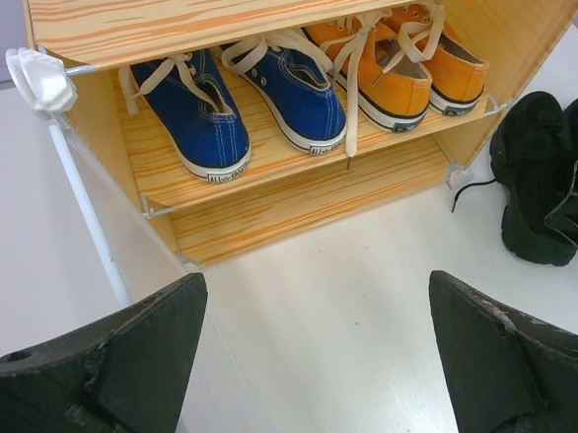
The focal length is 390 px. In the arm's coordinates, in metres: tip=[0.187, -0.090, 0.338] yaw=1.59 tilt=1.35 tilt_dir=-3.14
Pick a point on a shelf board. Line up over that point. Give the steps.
Shelf board: at (106, 31)
Where the gripper would land: (302, 373)
Error right in the image: about -0.114 m
Error up in the image: about 0.141 m
Image right, in the arm's axes = (cos(yaw), sin(yaw)) = (cos(1.59), sin(1.59)) = (-0.019, 1.000)
Image up, in the arm's axes = (-sin(yaw), cos(yaw)) = (-1.000, -0.019)
Move = error right * image right + error up * image up = -0.114 * (-0.019, 1.000) + 0.141 * (-1.000, -0.019) = (-0.139, -0.117) m
New position = tip + move = (0.187, -0.090) + (-0.139, -0.117) = (0.048, -0.207) m
Distance to move = sqrt((-0.139)^2 + (-0.117)^2) = 0.182 m
Already lined up (within 0.02 m)? 0.182 >= 0.02, so no
